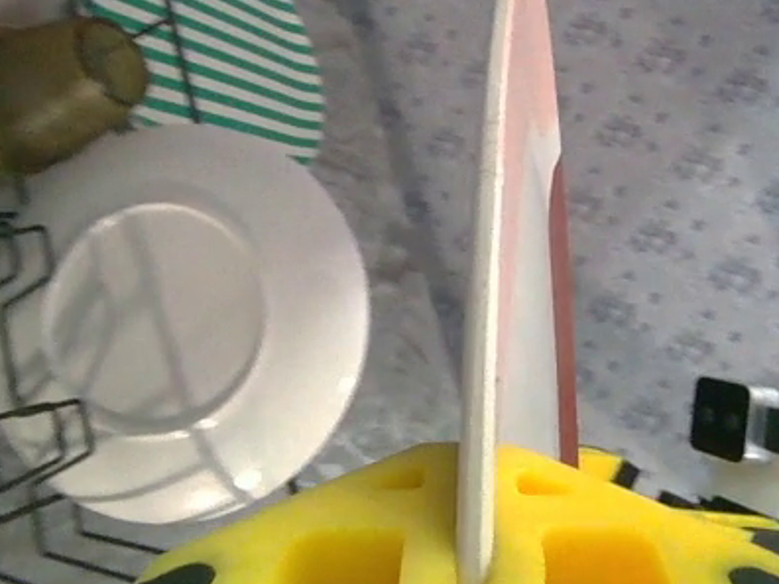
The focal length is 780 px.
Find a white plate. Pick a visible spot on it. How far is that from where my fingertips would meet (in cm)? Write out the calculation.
Where the fingertips would meet: pixel (470, 488), depth ≈ 9.3 cm
White plate: pixel (199, 313), depth ≈ 36.8 cm
Ahead = object depth - fingertip depth = 36.8 - 9.3 = 27.5 cm
Right of the fingertips ≈ -12.6 cm
Down from the fingertips ≈ 2.0 cm
Total distance = √(ahead² + right² + down²) = √(27.5² + (-12.6)² + 2.0²) = 30.3 cm
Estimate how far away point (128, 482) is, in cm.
36.3
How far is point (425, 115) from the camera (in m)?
0.907
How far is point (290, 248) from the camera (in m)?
0.376
